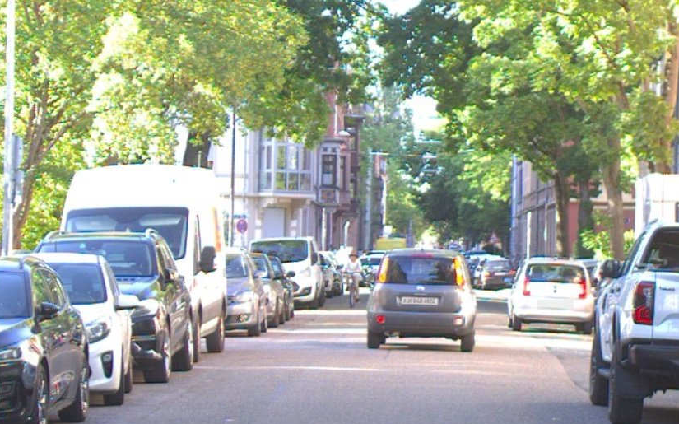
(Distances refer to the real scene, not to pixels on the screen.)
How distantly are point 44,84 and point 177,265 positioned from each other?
2283 cm

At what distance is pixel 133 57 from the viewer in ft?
174

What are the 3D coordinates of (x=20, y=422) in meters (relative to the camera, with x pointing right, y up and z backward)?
(-2.21, -1.45, -19.46)

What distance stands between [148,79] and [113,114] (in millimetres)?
1944

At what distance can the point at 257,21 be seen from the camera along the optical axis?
55536 mm

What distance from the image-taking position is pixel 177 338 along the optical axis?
3168 cm

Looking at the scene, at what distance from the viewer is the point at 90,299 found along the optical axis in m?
24.9

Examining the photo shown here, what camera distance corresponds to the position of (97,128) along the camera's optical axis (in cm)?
5788

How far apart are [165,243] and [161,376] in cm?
193

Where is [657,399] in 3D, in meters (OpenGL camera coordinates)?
(2.80, -1.64, -24.89)

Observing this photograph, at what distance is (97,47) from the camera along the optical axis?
5352cm

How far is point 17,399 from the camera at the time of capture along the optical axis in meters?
19.6

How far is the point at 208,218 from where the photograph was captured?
38882 millimetres

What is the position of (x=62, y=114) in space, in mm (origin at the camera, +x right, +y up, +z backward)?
(-5517, 1918, -55975)

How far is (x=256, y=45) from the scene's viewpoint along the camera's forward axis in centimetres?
5330

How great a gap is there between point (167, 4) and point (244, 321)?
1537 cm
